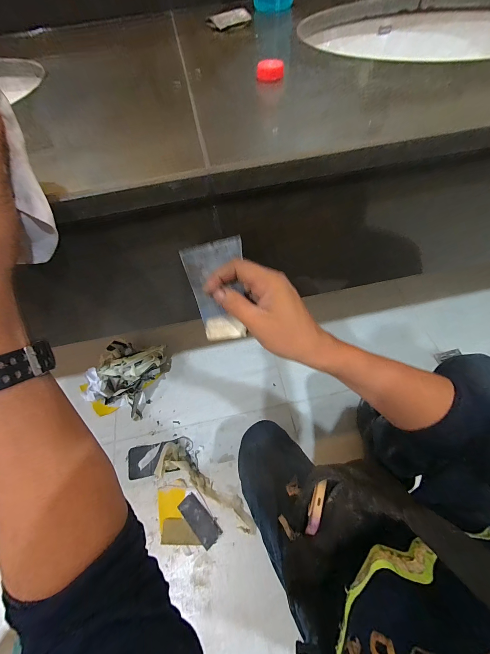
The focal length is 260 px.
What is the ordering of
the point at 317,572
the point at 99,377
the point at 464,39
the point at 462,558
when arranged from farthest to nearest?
the point at 99,377, the point at 464,39, the point at 317,572, the point at 462,558

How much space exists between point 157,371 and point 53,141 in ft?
2.56

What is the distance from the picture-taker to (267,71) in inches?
11.01

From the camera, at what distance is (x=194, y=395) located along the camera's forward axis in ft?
3.12

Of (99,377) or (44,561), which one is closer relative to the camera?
(44,561)

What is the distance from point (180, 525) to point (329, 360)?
2.508 ft

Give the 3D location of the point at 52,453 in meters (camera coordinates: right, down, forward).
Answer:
(-0.143, 0.094, 0.190)

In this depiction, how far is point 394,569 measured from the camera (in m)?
0.27

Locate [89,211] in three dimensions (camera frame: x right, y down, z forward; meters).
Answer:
(-0.124, -0.092, 0.204)

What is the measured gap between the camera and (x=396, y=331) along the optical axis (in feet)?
3.20

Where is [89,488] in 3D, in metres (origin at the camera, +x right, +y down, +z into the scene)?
(-0.125, 0.130, 0.205)

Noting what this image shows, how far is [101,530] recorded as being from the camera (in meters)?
0.20

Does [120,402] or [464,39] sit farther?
[120,402]

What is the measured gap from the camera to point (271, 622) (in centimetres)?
63.6

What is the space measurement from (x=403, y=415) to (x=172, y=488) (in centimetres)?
74.7

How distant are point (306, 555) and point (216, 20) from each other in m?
0.79

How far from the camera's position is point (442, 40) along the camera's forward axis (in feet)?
1.64

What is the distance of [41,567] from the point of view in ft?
0.58

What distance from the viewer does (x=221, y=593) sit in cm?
67.2

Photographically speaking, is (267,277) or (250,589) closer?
(267,277)

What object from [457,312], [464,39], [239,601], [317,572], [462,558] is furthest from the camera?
[457,312]

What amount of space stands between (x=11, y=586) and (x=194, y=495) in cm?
68.8

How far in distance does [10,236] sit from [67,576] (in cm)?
24.0
